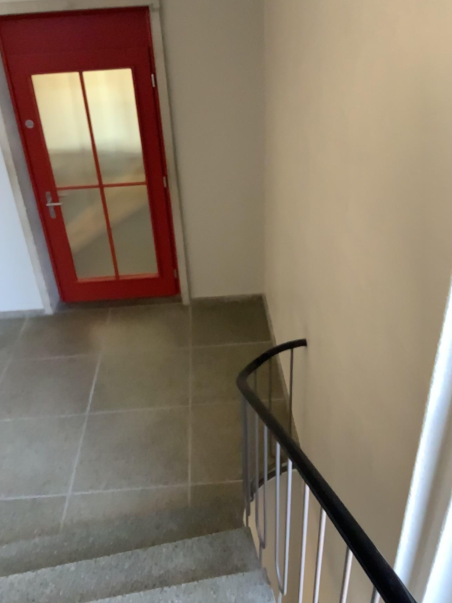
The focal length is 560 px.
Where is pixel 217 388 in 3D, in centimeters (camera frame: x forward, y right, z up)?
(409, -6, -64)

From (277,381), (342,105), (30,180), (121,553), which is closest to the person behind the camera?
(342,105)

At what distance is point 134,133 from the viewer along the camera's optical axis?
174 inches

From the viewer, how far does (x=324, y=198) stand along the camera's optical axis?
236cm

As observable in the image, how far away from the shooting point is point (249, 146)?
4367 millimetres

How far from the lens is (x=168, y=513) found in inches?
123

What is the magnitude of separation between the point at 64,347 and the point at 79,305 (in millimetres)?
523

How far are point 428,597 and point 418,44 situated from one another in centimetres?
153

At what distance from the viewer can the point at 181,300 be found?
4.99 meters

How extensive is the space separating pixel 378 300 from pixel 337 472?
3.44 feet

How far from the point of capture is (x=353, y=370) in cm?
207

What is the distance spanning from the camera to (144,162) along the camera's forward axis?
14.9 ft

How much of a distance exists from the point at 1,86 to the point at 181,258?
6.18ft

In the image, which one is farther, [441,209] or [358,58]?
[358,58]

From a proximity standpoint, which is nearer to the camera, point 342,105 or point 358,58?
point 358,58

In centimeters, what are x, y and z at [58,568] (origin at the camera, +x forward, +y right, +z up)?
(272, -81, -130)

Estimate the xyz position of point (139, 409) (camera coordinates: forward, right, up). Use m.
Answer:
(3.93, -0.61, -0.76)

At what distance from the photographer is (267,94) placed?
3822 millimetres

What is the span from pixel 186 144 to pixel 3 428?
2454 mm

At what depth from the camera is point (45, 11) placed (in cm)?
380

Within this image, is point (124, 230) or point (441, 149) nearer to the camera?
point (441, 149)

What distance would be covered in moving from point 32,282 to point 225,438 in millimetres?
2249

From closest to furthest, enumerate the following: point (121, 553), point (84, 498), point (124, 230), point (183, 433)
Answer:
1. point (121, 553)
2. point (84, 498)
3. point (183, 433)
4. point (124, 230)
